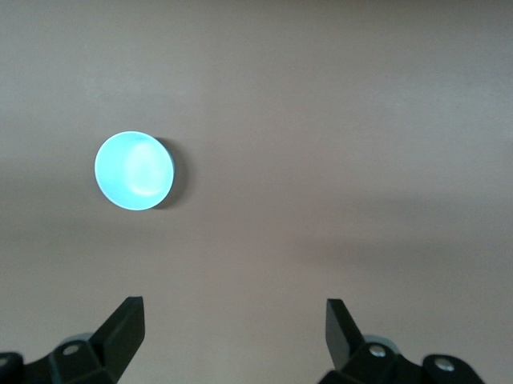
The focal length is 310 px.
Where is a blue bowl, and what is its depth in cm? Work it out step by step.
Position in the image: (134, 167)
Edge pixels: (105, 141), (163, 199)
Size in the image = sqrt((163 - 105)^2 + (199 - 141)^2) = 82 px
Actual size ≈ 12.3 cm
Distance from the camera = focal length * actual size / size in the image = 310 * 12.3 / 82 = 46.5 cm
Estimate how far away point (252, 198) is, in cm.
51.0
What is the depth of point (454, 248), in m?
0.51
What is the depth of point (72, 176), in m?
0.52
